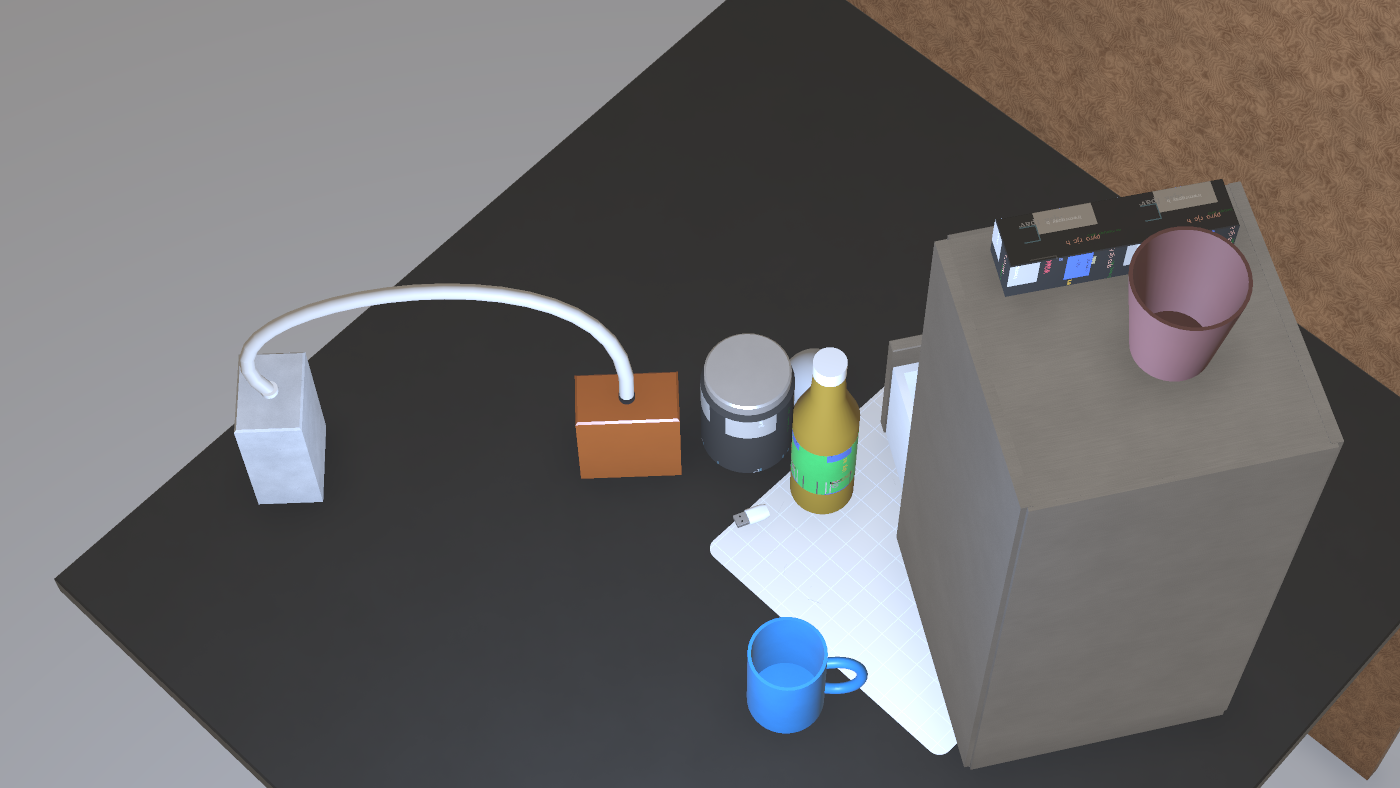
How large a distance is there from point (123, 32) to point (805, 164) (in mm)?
1530

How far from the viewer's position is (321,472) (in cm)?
241.1

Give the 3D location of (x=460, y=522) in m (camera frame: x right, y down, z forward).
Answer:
(-0.224, 0.120, 2.405)

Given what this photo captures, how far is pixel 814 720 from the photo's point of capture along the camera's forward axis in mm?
2301

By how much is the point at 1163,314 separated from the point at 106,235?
2049mm

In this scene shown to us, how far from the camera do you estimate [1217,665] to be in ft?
7.194

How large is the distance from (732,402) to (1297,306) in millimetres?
636

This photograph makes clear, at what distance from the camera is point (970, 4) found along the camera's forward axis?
2.644 meters

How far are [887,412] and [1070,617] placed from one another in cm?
42.2

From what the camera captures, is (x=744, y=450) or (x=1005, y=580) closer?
(x=1005, y=580)

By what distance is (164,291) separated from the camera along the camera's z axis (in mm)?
3542

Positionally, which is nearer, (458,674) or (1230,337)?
(1230,337)

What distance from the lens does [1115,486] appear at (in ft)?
6.069

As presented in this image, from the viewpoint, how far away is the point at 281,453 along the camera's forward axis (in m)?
2.329

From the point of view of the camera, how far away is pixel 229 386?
3467mm

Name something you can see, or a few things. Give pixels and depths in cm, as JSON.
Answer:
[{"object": "jar", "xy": [747, 403], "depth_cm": 232.3}, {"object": "box", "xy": [1100, 235], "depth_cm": 190.5}]

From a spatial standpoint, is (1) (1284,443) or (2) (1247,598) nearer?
(1) (1284,443)

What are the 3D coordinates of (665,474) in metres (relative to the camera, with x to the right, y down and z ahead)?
(-0.033, 0.076, 2.423)
